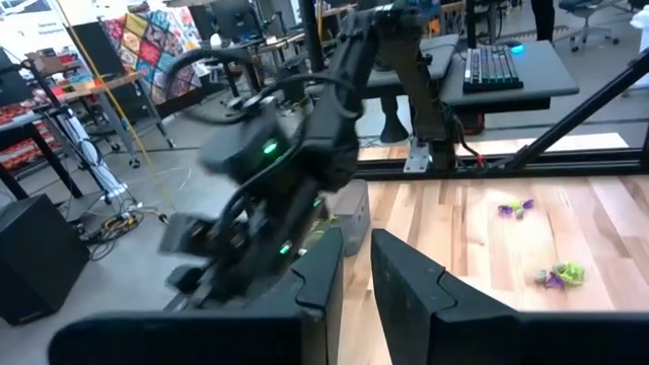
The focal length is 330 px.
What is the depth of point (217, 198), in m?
2.876
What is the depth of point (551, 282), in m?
0.441
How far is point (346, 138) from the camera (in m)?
0.351
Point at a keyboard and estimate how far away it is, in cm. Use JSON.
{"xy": [490, 71], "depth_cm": 97.9}
